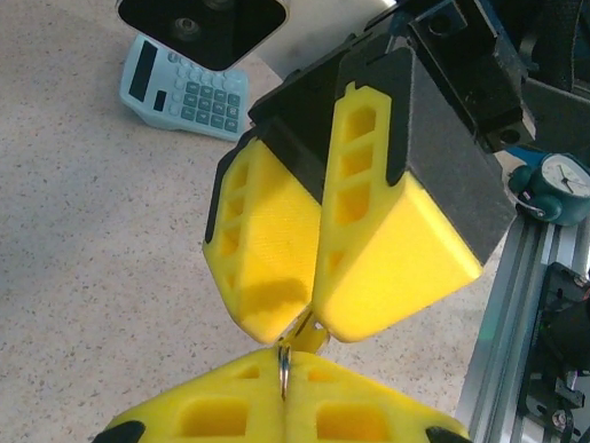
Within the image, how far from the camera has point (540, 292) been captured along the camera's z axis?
1.721 feet

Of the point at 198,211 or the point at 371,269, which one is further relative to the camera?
the point at 198,211

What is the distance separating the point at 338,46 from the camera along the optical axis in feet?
0.484

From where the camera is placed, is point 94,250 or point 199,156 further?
point 199,156

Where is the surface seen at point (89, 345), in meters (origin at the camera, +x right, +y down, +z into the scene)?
(-0.170, 0.103, 0.364)

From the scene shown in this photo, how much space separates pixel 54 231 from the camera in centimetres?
40.7

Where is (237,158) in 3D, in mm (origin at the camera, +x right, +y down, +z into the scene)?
(-20, -22, 156)

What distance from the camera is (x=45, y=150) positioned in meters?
0.449

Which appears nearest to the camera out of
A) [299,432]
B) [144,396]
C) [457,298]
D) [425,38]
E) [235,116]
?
[299,432]

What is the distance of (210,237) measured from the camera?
0.147m

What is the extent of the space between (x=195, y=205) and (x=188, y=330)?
0.133m

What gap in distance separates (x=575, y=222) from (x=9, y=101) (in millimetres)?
695

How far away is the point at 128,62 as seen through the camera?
1.594 feet

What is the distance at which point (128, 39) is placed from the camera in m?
0.571

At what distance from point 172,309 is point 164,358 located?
4.4 centimetres

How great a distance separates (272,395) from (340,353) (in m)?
0.363

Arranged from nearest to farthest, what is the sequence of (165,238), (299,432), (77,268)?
(299,432) → (77,268) → (165,238)

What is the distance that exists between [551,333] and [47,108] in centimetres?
59.3

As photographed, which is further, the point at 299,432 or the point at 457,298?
the point at 457,298

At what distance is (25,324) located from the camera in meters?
0.359

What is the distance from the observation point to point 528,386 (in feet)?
1.453

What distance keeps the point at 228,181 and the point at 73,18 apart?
550 millimetres

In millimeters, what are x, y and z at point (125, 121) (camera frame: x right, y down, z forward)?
(-193, -113, 497)
